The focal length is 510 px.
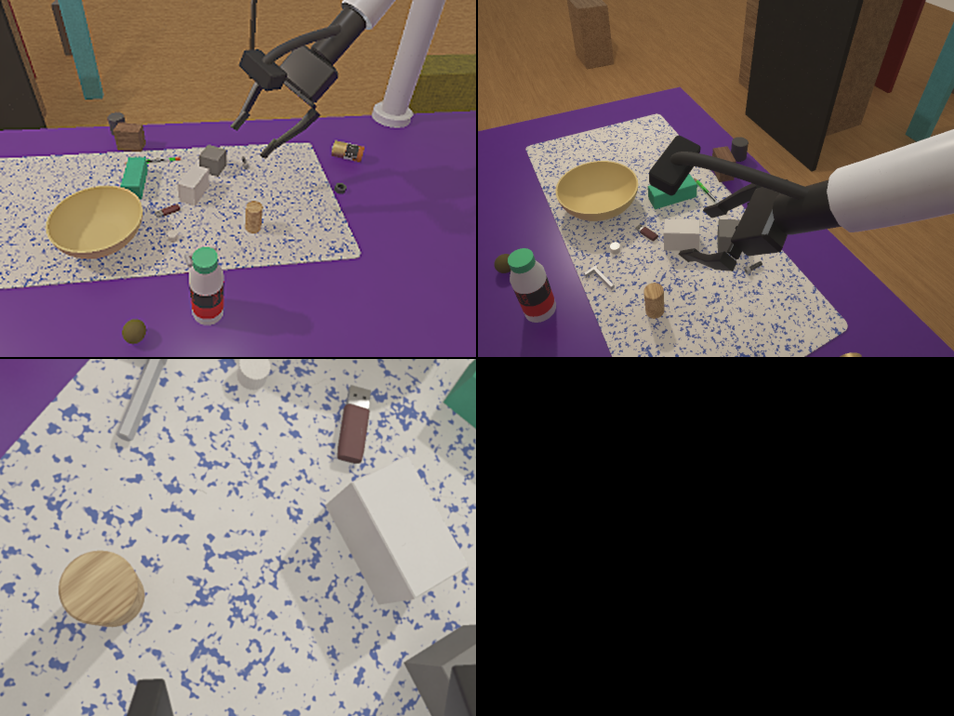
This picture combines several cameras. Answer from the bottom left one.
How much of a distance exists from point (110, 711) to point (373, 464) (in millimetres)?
178

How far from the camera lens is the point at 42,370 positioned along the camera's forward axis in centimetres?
26.4

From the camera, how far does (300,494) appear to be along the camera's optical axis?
26.5cm

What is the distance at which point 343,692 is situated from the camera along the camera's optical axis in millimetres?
249

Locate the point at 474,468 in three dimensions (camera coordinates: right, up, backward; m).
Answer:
(0.136, 0.040, -0.280)

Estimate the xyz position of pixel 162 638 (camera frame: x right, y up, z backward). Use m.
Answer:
(-0.034, -0.046, -0.244)

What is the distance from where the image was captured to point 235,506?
260mm

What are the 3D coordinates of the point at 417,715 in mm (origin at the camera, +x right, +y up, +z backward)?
(90, -90, -251)

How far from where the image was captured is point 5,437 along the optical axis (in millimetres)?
256

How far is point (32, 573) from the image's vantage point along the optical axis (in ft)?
0.798

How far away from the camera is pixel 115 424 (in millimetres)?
260

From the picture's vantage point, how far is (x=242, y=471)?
0.865 ft

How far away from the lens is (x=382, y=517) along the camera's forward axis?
222mm
